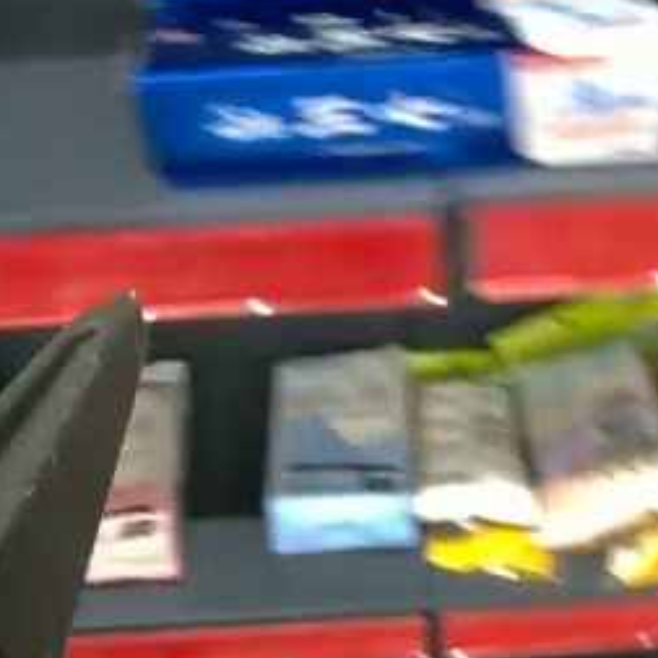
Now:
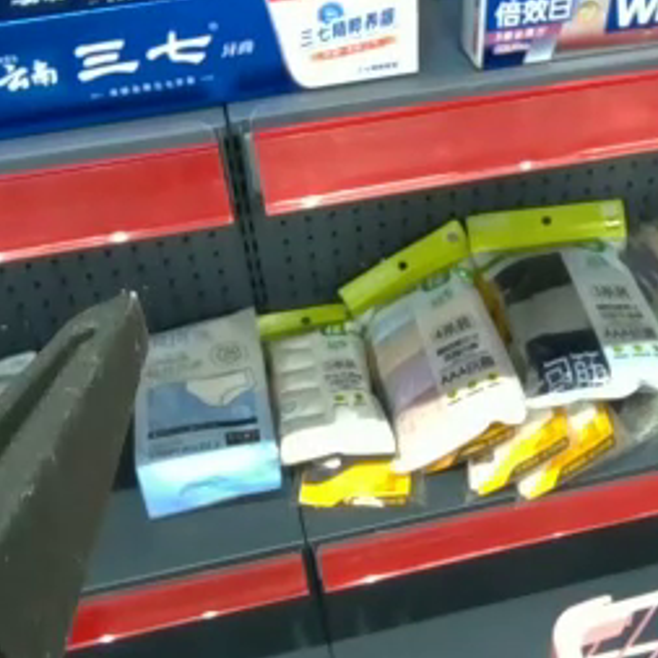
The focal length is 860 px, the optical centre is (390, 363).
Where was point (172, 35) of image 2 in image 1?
[415, 100]
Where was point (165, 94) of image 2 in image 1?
[391, 156]
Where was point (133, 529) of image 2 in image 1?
[255, 562]
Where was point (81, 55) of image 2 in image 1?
[316, 113]
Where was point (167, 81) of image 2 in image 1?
[396, 144]
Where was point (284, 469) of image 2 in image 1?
[419, 524]
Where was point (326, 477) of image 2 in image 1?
[460, 538]
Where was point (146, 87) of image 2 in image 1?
[374, 148]
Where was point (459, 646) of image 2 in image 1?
out of view
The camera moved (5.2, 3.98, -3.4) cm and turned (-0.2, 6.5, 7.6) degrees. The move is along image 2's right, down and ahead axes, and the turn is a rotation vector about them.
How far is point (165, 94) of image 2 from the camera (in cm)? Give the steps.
Match in image 1: (391, 156)
Lens distortion: small
Corrected for the turn = (391, 156) rotated by (0.2, -6.5, -7.6) degrees = (265, 159)
Parallax in x = 265 - 165 = 100 px
Pixels from centre = 265 - 390 = -125 px
Depth = (focal length × move right - pixels from centre × move ahead) / parallax = (860 × 5.2 - (-125) × (-3.4)) / 100 = (4472 - 425) / 100 = 4047 / 100 = 40.5 cm
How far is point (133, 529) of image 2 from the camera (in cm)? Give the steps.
Match in image 1: (255, 562)
Lens distortion: small
Corrected for the turn = (255, 562) rotated by (0.2, -6.5, -7.6) degrees = (182, 586)
Parallax in y = 586 - 529 = 57 px
Pixels from centre = 586 - 363 = 223 px
Depth = (focal length × move down - pixels from centre × move ahead) / parallax = (860 × 3.98 - 223 × (-3.4)) / 57 = (3422.8 - (-758.2)) / 57 = 4181 / 57 = 73.4 cm
